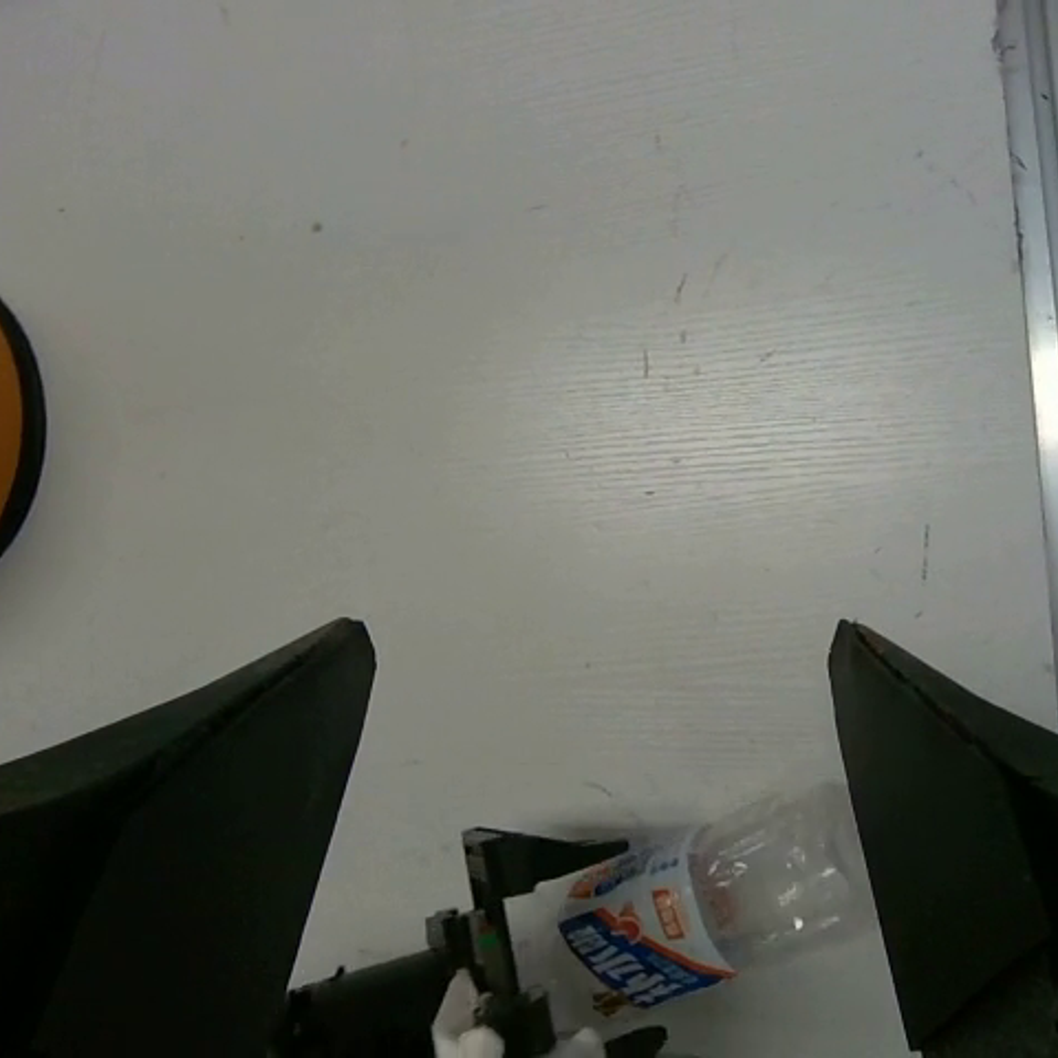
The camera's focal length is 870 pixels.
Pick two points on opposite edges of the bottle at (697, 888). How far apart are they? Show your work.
Actual size ≈ 6.5 cm
Edge pixels: (678, 837), (730, 977)
Size in the image = √((730 - 678)² + (977 - 837)²) = 149 px
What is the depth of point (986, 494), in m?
0.413
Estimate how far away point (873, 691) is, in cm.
12.4
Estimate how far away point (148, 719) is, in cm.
9.7
